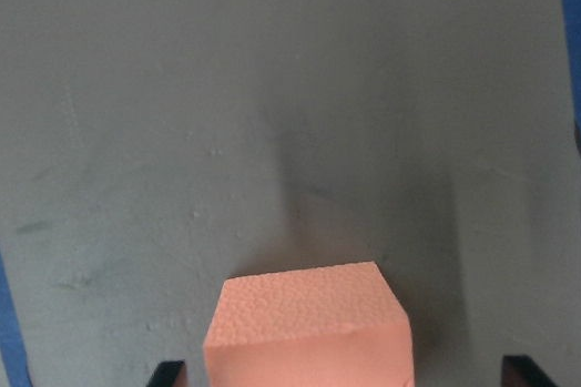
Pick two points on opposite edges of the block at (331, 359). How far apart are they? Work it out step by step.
Actual size: about 6.0 cm
Edge pixels: (208, 370), (411, 353)
Size in the image = sqrt((411 - 208)^2 + (370 - 353)^2) = 204 px
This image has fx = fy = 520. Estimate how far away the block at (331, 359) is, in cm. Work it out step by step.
Distance from the camera = focal length * actual size / size in the image = 520 * 6.0 / 204 = 15.3 cm
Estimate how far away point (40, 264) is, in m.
0.205
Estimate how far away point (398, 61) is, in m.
0.198
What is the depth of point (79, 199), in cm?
20.2
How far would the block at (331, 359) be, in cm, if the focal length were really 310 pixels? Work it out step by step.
Distance from the camera = focal length * actual size / size in the image = 310 * 6.0 / 204 = 9.1 cm
